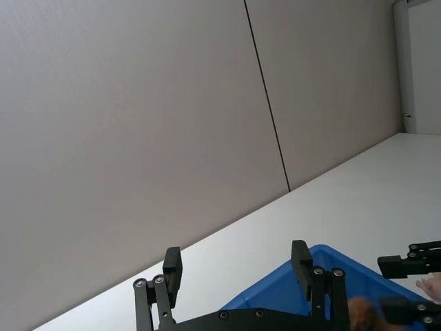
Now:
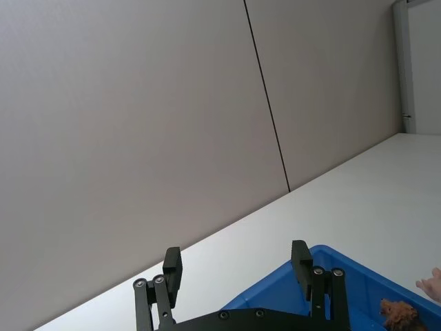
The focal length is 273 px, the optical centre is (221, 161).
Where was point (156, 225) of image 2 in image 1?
[155, 225]
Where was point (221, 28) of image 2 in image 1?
[221, 28]
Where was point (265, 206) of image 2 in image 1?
[265, 206]
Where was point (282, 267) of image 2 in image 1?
[282, 267]
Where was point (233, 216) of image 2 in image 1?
[233, 216]
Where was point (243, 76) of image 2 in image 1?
[243, 76]
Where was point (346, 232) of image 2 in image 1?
[346, 231]
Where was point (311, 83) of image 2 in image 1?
[311, 83]
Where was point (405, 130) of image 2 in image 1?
[405, 130]
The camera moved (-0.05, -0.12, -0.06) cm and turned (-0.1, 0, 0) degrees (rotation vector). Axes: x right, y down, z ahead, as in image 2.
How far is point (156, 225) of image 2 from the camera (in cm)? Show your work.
Match in image 1: (155, 225)
Lens distortion: small
With the camera's turn undone = (155, 225) rotated by (0.1, 0, 0) degrees = (155, 224)
Disparity in x = 155 - 156 = -1 px, too small to triangulate
Depth by eye ≈ 52.1 cm
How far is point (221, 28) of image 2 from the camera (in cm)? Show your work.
Match in image 1: (221, 28)
Lens distortion: small
With the camera's turn undone = (221, 28) rotated by (0.1, 0, 0) degrees = (221, 27)
Disparity in y = 27 - 28 = -1 px, too small to triangulate
Depth by eye ≈ 52.6 cm
